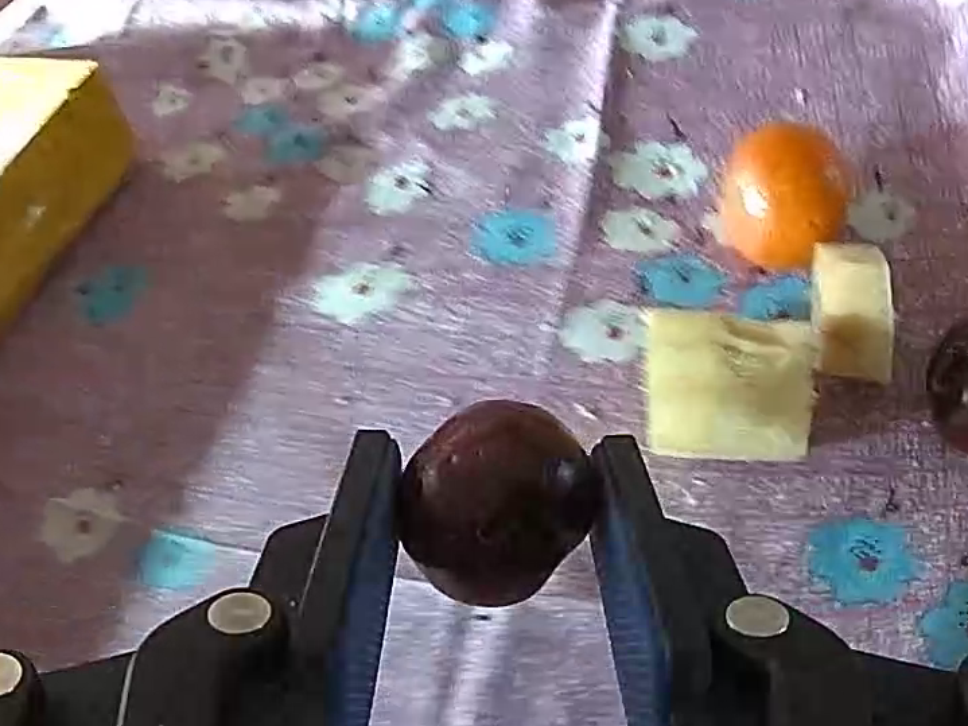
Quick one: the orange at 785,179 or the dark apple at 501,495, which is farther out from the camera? orange
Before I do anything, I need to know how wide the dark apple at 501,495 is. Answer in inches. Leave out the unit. 1.1
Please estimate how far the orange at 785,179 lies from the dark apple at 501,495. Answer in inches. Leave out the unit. 4.3
